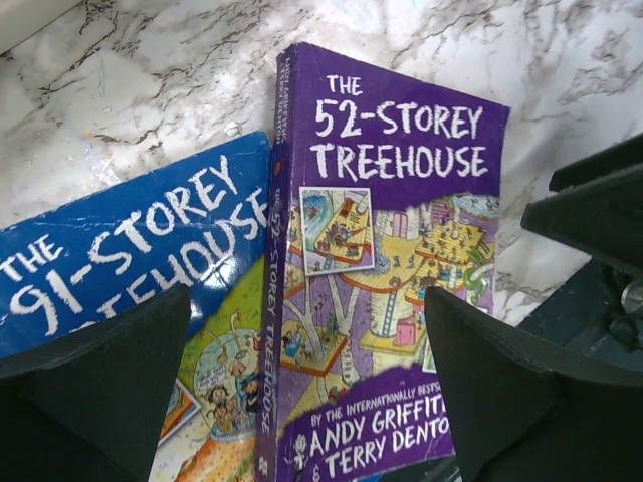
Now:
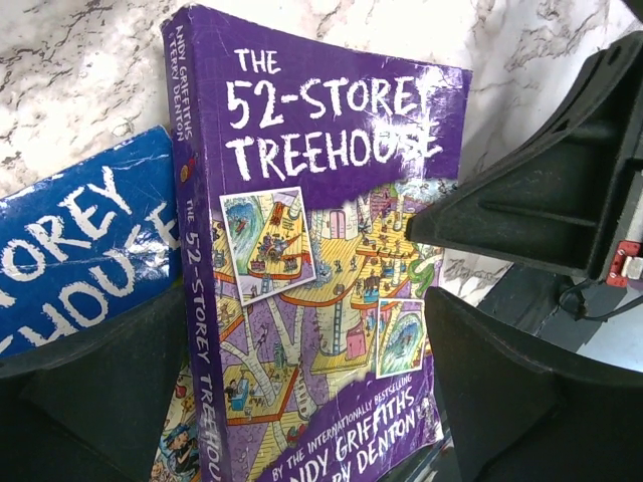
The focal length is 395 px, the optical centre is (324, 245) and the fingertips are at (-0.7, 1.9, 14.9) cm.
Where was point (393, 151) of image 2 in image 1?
[451, 167]
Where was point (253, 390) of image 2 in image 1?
[305, 344]
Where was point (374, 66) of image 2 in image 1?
[437, 96]
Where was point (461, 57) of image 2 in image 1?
[516, 90]
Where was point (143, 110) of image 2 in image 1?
[250, 118]
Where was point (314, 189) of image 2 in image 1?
[382, 192]
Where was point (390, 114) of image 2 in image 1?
[448, 137]
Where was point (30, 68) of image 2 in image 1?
[178, 82]
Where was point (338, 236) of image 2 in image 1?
[399, 235]
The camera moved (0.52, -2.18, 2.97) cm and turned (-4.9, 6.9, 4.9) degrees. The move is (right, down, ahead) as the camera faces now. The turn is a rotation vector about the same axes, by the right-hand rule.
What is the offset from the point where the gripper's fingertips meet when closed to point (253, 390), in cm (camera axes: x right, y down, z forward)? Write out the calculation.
Match in image 1: (305, 344)
Lens distortion: small
Corrected for the turn = (305, 344) rotated by (4.9, -6.9, -4.9) degrees = (265, 313)
Shift in y = 313 - 390 = -77 px
Pixels from centre = 313 - 245 = 68 px
Depth = (focal length · move down - pixels from centre · move ahead) / shift = (395 · (-2.18) - 68 · 2.97) / (-77) = (-861.1 - 201.96) / (-77) = -1063.06 / (-77) = 13.8 cm
Right of the camera = (x - centre x) · depth / focal length = (253 - 324) · 13.8 / 395 = -2.5 cm
Down from the camera = (y - centre y) · depth / focal length = (390 - 245) · 13.8 / 395 = 5.1 cm
Offset = (right, down, depth) - fingertips = (-2.5, 5.1, 13.8) - (-0.7, 1.9, 14.9) = (-1.8, 3.2, -1.1) cm
Between the fingers? maybe
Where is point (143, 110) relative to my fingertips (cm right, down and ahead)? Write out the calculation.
Match in image 1: (250, 118)
Lens distortion: small
Corrected for the turn = (250, 118) rotated by (4.9, -6.9, -4.9) degrees = (183, 84)
Shift in x = 183 - 143 = 40 px
Pixels from centre = 183 - 324 = -141 px
Depth = (focal length · move right - pixels from centre · move ahead) / shift = (395 · 0.52 - (-141) · 2.97) / 40 = (205.4 - (-418.77)) / 40 = 624.17 / 40 = 15.6 cm
Right of the camera ≈ -7.3 cm
Down from the camera ≈ -5.4 cm
Offset = (right, down, depth) - fingertips = (-7.3, -5.4, 15.6) - (-0.7, 1.9, 14.9) = (-6.6, -7.3, 0.7) cm
Between the fingers? no
